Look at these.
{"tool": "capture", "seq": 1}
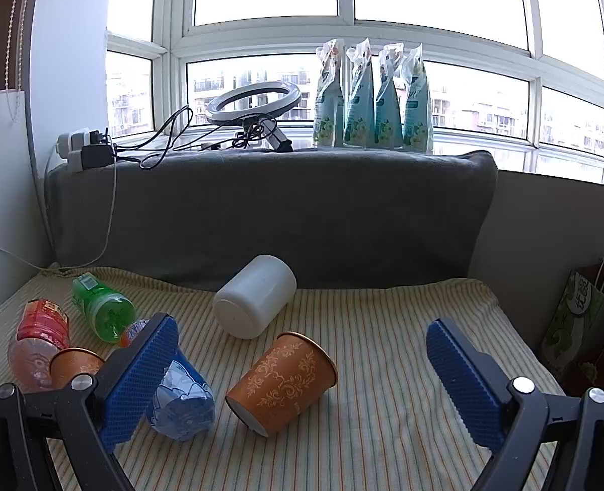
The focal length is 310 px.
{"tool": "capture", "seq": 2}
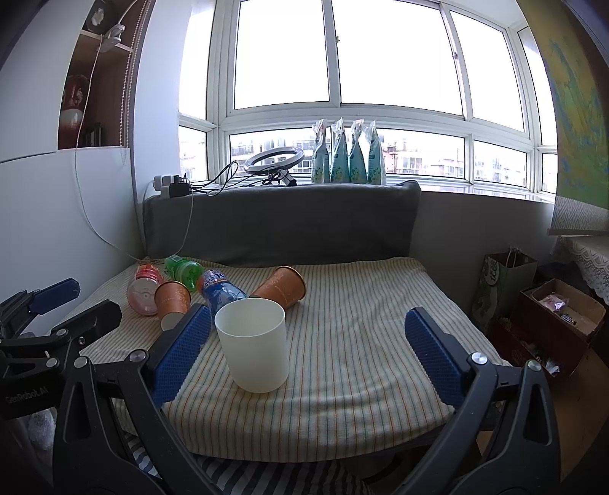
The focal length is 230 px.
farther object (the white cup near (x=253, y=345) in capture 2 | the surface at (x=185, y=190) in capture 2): the surface at (x=185, y=190) in capture 2
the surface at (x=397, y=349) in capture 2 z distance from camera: 278mm
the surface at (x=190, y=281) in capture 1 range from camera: 491mm
